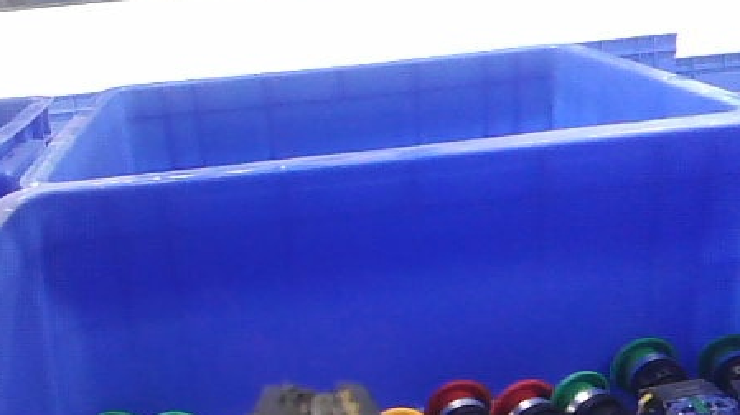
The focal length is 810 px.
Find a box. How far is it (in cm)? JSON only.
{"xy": [539, 89], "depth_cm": 75.0}
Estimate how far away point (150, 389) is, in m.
0.462
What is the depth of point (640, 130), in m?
0.432
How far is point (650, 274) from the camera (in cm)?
46.1
